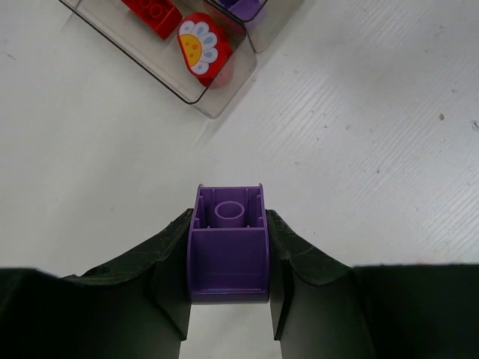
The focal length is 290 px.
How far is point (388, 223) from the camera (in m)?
0.26
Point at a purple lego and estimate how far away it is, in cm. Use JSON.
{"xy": [228, 241], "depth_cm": 11.2}
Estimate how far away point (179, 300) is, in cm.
10.1
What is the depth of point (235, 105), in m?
0.29
